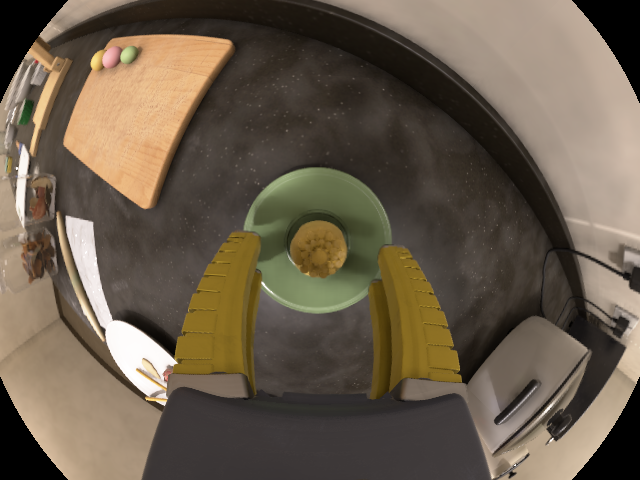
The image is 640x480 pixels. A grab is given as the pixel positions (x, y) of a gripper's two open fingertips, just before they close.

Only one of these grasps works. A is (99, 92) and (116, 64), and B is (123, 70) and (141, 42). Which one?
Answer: B

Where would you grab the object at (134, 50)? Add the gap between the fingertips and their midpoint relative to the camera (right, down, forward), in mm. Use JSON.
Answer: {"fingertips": [[117, 67], [149, 45]], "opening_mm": 62, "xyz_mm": [-240, -234, 111]}

